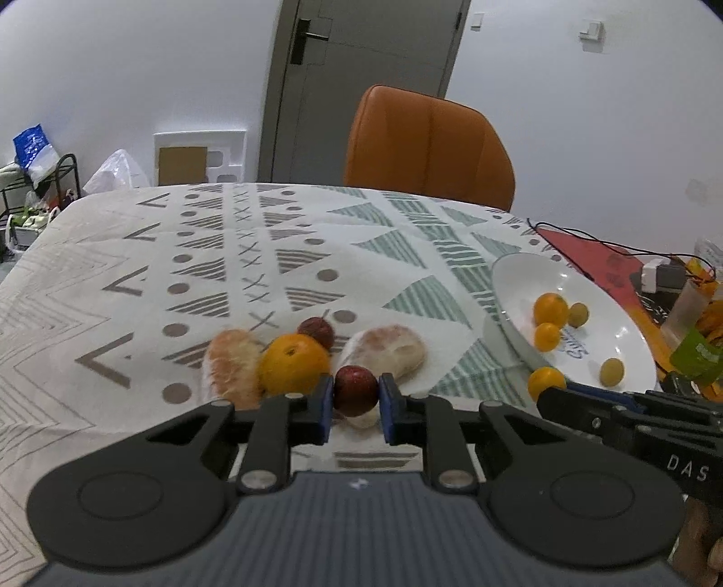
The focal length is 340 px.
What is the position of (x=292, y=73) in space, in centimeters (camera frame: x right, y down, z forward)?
(-29.9, -103.5, 125.0)

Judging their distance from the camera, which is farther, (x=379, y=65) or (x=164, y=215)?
(x=379, y=65)

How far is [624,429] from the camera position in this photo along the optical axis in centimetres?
10.7

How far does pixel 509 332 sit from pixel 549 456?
202mm

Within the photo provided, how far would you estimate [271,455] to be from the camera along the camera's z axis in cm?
6.8

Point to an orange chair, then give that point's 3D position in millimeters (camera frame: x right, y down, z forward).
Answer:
(429, 149), at (173, -366, 737)

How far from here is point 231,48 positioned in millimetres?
1091

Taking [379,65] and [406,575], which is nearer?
[406,575]

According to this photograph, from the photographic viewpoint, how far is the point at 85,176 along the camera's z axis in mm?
1193

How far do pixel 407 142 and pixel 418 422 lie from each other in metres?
0.713

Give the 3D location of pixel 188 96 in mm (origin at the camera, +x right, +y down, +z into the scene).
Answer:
(-772, -931, 1174)

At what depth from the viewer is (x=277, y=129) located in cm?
141.1

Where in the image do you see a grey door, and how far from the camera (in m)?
(362, 68), 1.308 m

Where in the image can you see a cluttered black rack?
(41, 190)

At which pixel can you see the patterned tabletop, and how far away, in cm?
(113, 253), 25.7 cm

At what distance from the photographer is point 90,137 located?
109.0 cm

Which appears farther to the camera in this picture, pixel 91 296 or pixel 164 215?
pixel 164 215

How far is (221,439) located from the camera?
0.256 feet

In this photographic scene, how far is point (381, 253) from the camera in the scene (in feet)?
1.090

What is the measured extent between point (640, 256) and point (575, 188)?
33.2 cm

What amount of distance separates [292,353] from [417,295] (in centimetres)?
14.5
